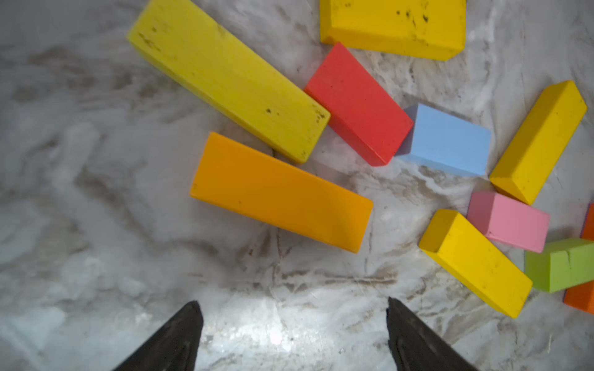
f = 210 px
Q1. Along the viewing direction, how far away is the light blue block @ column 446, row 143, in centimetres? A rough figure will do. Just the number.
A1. 13

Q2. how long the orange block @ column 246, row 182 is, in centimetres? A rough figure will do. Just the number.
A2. 9

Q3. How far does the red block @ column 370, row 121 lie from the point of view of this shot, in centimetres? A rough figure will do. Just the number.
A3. 12

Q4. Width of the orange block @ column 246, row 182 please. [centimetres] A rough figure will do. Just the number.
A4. 3

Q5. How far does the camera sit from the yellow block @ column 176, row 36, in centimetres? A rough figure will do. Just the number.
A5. 9

